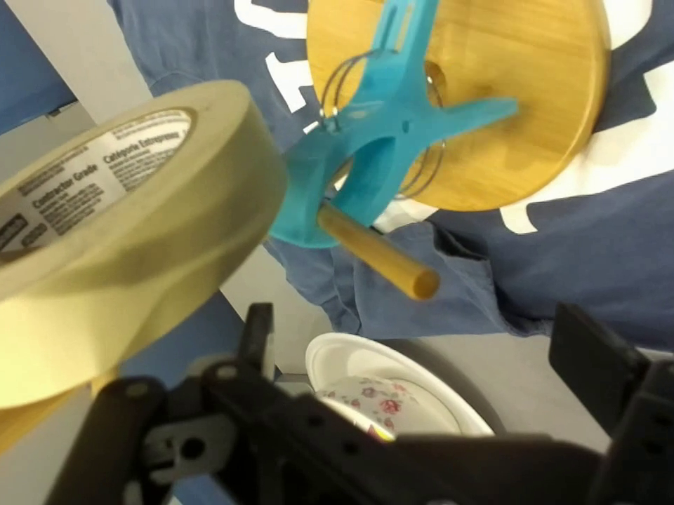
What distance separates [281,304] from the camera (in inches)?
20.89

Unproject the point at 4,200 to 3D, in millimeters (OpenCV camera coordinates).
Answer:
(-104, -16, 156)

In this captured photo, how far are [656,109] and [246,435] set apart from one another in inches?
8.41

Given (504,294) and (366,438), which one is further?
(504,294)

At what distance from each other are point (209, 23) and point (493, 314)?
0.267 m

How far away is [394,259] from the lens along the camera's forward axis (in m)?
0.139

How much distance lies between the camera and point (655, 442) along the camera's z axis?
8.9cm

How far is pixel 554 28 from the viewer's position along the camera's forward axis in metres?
0.214

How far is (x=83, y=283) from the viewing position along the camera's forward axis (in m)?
0.101

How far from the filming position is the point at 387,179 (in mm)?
198

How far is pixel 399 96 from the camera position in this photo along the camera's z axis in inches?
7.46

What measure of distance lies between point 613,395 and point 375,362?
344 mm

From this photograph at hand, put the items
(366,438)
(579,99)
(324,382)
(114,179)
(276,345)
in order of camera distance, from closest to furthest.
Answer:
(366,438)
(114,179)
(579,99)
(324,382)
(276,345)

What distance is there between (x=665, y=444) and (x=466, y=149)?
7.92 inches

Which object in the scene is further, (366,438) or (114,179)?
(114,179)

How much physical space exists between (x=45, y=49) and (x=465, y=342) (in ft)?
1.662

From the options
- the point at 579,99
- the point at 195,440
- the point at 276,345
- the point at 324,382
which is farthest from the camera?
the point at 276,345

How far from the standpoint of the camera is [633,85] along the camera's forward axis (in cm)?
22.0

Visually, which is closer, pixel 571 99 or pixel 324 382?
pixel 571 99

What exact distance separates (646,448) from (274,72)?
1.002ft

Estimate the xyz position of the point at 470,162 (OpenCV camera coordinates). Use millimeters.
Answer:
(69, -47, 273)

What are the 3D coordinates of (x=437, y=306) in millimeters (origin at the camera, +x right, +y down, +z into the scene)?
(69, 37, 361)

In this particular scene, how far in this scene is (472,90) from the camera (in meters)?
0.249
